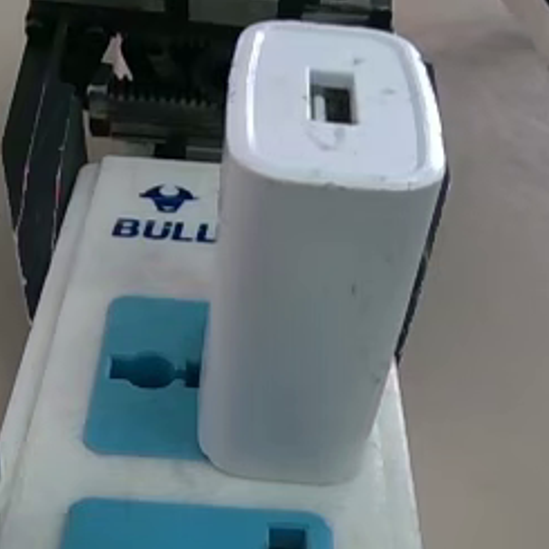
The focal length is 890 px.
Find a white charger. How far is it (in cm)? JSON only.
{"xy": [335, 160], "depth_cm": 9.5}
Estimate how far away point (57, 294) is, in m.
0.150
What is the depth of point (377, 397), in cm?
11.4
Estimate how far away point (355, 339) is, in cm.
10.5
